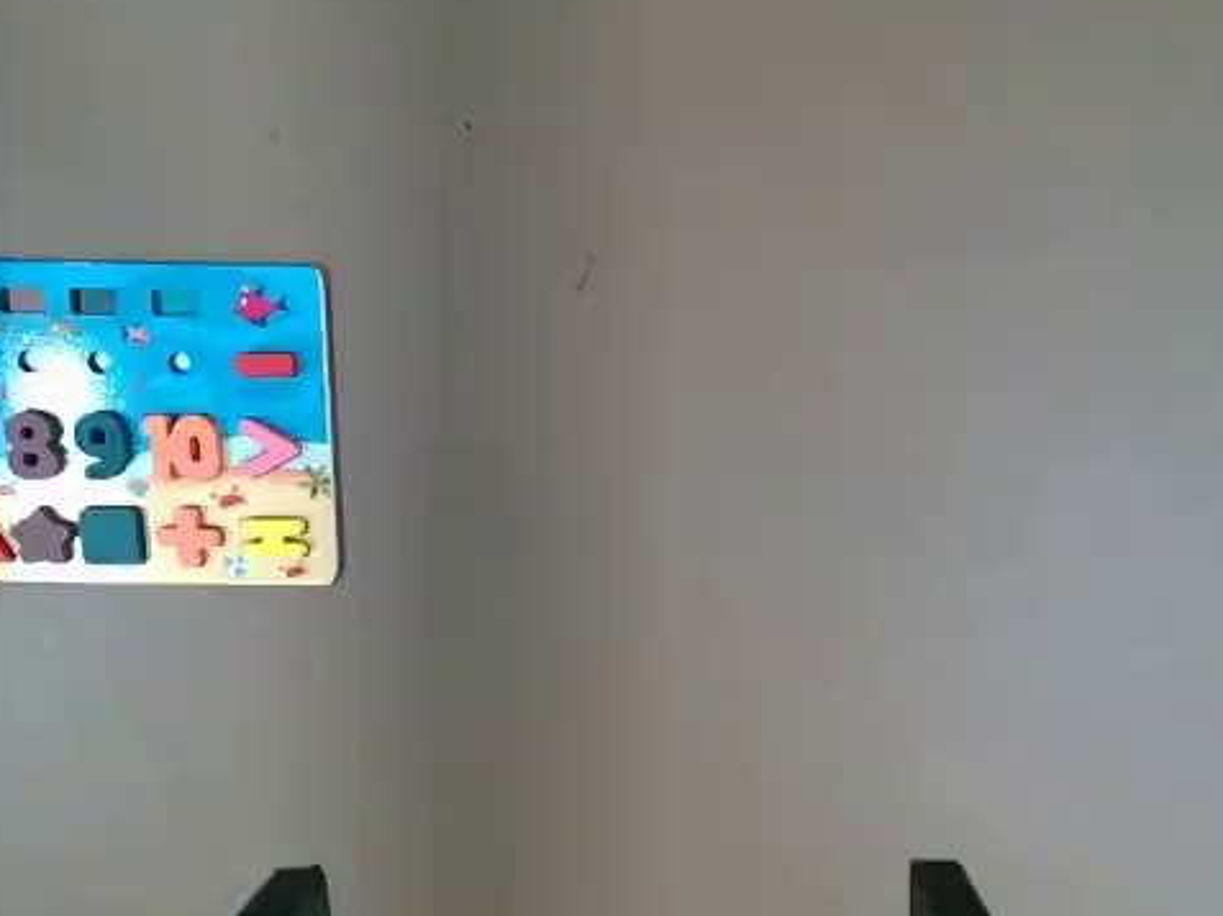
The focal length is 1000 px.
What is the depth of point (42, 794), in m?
0.59
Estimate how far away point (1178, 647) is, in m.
0.57
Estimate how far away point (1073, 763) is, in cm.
58.8
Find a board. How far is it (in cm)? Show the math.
Position in the image: (83, 424)
Edge pixels: (97, 580), (102, 262)
Span in the image = √((102 − 97)² + (580 − 262)²) = 318 px
Physical span ≈ 17.7 cm
Distance from the camera = focal length × physical span / span in the image = 1000 × 17.7 / 318 = 55.7 cm
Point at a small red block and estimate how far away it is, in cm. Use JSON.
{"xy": [255, 363], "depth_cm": 54.2}
